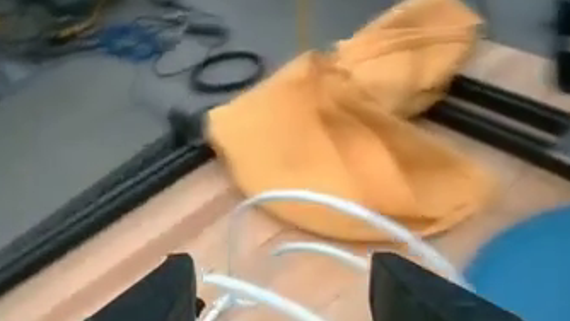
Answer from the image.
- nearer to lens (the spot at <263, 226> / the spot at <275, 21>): spot at <263, 226>
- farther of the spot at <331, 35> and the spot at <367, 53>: spot at <331, 35>
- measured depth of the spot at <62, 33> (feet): 8.5
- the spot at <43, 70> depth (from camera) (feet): 7.9
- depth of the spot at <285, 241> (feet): 1.8
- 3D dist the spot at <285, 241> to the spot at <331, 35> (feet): 6.3
